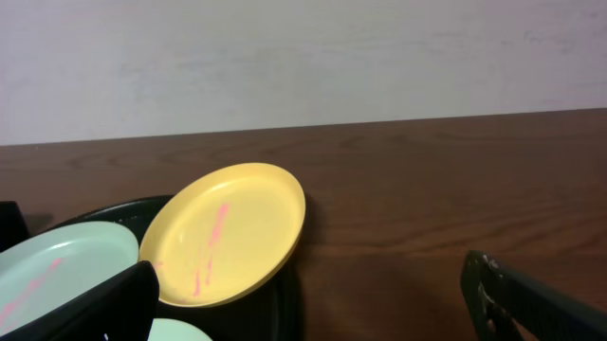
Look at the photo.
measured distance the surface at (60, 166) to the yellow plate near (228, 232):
44.5 centimetres
